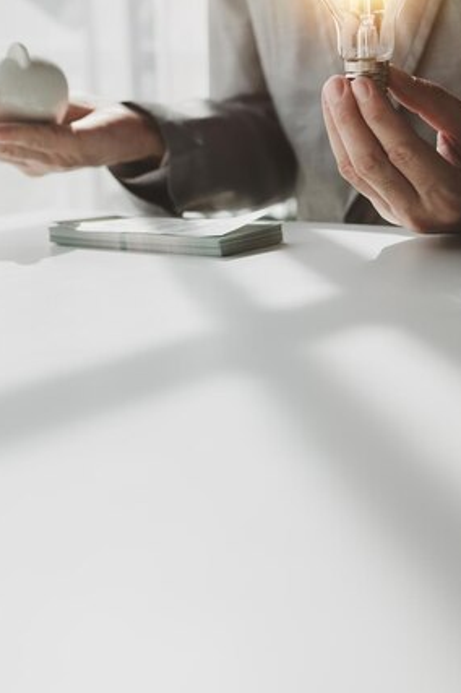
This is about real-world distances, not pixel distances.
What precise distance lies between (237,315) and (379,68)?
18 cm

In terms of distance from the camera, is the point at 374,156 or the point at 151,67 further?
the point at 151,67

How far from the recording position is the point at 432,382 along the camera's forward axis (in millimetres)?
331

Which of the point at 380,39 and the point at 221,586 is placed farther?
the point at 380,39

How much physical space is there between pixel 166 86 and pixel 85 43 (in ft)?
0.73

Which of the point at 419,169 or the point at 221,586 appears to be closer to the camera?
the point at 221,586

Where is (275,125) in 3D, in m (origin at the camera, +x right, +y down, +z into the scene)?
(0.05, -0.25, 0.94)

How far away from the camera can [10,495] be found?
25cm

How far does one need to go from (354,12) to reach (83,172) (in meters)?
1.06

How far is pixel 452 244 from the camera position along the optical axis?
0.60 m

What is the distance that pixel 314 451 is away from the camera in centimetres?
27

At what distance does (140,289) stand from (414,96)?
0.20 metres

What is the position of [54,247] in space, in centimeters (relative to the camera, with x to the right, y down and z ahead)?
(-14, -8, 65)

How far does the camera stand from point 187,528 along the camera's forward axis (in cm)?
23

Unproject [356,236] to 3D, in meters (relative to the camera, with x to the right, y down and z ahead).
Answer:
(0.10, -0.09, 0.65)

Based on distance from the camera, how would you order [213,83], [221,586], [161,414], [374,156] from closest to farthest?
1. [221,586]
2. [161,414]
3. [374,156]
4. [213,83]

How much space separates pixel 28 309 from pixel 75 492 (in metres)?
0.23

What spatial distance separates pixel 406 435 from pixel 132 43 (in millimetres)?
1434

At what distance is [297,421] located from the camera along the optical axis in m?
0.30

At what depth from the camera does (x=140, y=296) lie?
48 cm

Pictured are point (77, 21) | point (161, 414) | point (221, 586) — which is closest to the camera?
point (221, 586)

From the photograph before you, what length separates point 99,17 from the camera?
1507 millimetres

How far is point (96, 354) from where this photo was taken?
378mm
